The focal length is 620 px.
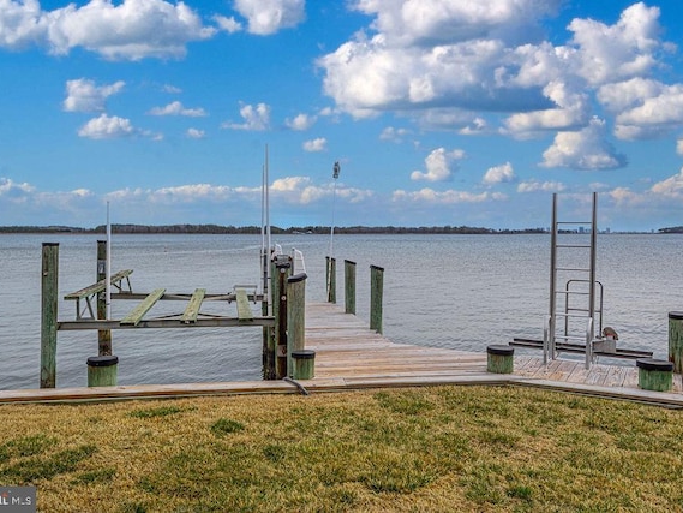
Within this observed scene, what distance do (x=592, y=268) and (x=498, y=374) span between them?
2277mm

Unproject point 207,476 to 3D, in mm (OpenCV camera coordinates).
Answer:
(-960, 1568, 4396)

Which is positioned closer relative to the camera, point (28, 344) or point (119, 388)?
point (119, 388)

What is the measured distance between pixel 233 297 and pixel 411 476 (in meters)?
9.34

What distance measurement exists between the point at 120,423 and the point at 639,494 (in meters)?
4.28

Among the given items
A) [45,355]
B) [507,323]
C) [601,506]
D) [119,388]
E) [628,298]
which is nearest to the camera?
[601,506]

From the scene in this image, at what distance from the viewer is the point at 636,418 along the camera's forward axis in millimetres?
6051

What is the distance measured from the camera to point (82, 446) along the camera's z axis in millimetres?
4927

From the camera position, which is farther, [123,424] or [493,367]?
[493,367]

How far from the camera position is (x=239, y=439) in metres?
5.20

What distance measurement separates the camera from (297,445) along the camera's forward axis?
506 cm

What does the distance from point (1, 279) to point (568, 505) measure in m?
39.8

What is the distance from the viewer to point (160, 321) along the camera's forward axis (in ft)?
28.1

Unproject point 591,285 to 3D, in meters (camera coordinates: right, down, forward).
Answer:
(3.64, 0.42, 9.02)

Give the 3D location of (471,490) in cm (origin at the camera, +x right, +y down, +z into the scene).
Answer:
(89, 161, 426)

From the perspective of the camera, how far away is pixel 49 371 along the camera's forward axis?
9.87 meters

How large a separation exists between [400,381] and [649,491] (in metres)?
3.22

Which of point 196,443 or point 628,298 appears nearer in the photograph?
point 196,443

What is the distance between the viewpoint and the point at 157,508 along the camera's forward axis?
391 centimetres

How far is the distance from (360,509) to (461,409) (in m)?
2.53

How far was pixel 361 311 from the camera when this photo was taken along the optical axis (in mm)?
23677

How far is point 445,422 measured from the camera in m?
5.80

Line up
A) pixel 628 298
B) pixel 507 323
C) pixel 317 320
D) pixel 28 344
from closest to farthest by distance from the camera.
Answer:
pixel 317 320 < pixel 28 344 < pixel 507 323 < pixel 628 298
